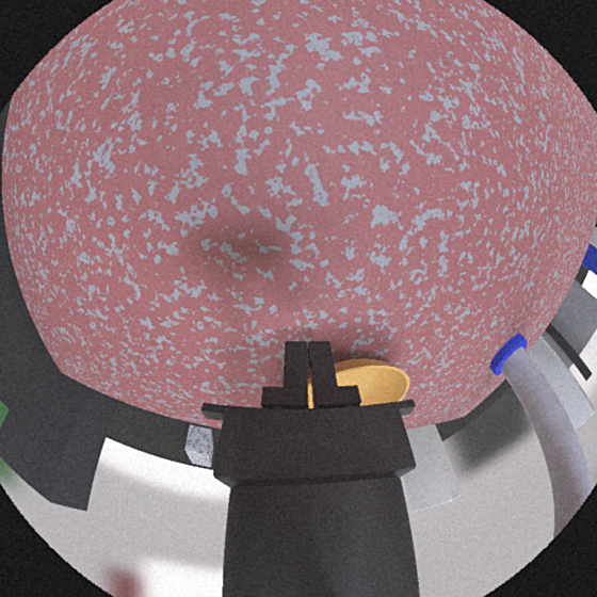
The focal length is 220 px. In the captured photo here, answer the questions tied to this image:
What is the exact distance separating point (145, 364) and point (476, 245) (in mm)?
360

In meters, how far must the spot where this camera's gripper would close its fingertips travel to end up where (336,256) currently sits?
0.07

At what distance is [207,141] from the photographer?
9.8 cm

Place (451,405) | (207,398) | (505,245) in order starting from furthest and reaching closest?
(451,405), (207,398), (505,245)

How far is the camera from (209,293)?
156 millimetres

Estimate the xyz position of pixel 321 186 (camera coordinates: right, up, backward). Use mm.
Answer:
(14, 68, -120)

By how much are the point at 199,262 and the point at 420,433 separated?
196.6 cm

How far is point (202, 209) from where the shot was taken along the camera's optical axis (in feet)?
0.40

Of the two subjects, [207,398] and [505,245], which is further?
[207,398]

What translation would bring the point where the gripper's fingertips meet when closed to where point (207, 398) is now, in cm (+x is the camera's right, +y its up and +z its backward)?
(-12.0, -9.2, -8.9)

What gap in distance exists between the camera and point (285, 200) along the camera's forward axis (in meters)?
0.12

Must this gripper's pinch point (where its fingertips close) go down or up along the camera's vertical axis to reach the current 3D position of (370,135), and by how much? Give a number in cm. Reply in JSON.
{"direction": "up", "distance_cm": 13.3}

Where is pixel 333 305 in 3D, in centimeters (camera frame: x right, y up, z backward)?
(2.7, -0.5, -17.1)

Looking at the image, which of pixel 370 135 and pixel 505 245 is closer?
pixel 370 135

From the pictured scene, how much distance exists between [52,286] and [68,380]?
1.07 meters

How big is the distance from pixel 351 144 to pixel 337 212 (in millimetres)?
46

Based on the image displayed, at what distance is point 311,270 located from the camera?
0.15m

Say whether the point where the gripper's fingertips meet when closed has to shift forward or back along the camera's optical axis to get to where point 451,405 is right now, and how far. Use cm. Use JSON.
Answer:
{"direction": "forward", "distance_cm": 19.7}

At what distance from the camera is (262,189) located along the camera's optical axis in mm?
119

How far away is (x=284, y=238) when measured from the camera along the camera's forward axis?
13.8cm

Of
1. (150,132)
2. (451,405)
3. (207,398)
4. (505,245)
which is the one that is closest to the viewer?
(150,132)

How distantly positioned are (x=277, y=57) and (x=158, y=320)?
21.9cm

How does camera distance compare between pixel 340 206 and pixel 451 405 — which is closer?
pixel 340 206

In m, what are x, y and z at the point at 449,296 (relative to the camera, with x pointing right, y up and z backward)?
(0.146, 0.002, -0.177)

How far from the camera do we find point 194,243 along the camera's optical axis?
134mm

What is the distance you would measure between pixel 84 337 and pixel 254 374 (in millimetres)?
223

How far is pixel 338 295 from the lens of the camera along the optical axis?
0.17 meters
